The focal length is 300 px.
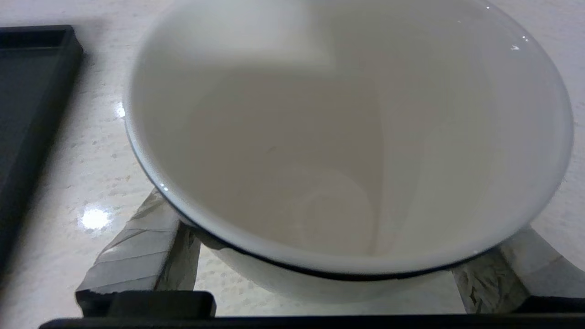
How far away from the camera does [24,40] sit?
0.715 feet

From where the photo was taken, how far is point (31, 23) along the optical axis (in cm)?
23.5

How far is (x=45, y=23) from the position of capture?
0.23m

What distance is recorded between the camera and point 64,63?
0.20m
